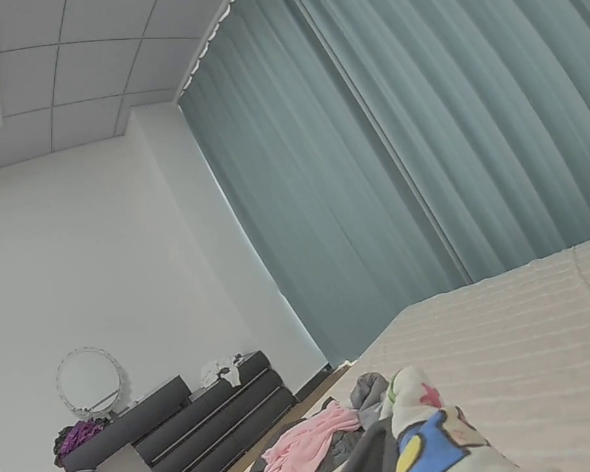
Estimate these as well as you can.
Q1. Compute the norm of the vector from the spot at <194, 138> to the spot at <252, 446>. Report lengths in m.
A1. 2.654 meters.

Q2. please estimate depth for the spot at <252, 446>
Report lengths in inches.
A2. 92.1 inches.

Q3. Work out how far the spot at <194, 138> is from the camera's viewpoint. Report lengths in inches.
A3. 125.5 inches.

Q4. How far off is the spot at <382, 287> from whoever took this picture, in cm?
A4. 221.3 centimeters.

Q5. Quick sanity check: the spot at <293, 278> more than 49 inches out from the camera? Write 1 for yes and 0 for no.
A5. 1

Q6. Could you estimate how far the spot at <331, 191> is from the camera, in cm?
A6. 222.7 centimeters.

